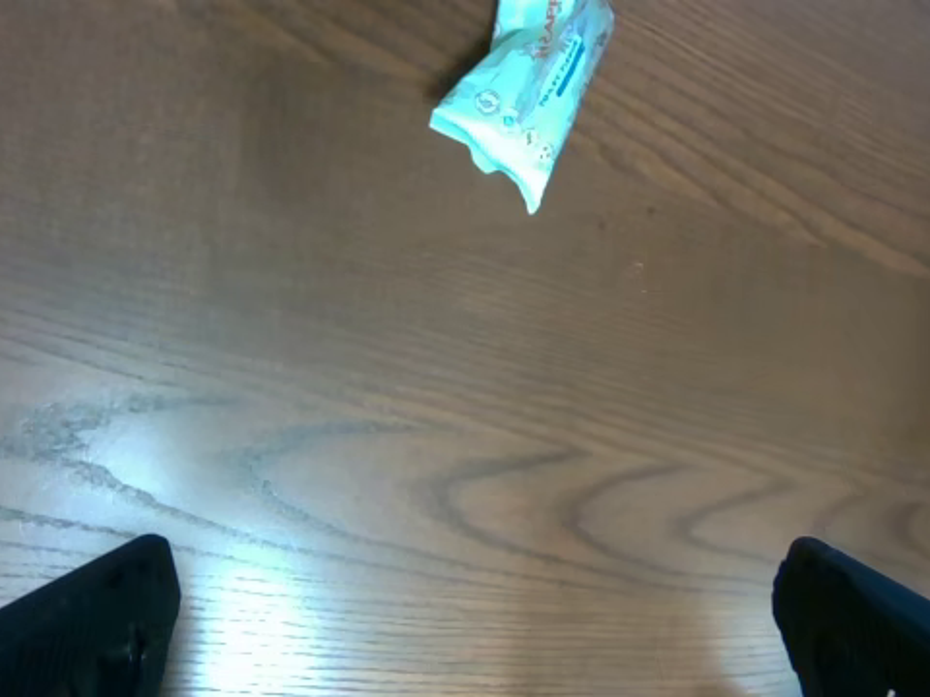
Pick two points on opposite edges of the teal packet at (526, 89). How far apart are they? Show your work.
True size ≈ 6.1 cm
Edge pixels: (474, 67), (576, 110)
Apparent size = √((576 - 474)² + (110 - 67)²) = 111 px
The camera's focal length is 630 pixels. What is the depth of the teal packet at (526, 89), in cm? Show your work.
Distance = focal length · true size / apparent size = 630 · 6.1 / 111 = 34.6 cm
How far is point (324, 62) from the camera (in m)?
0.33
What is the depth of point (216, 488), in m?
0.34
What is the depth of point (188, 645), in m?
0.35
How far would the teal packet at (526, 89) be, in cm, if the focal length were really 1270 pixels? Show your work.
Distance = focal length · true size / apparent size = 1270 · 6.1 / 111 = 69.8 cm
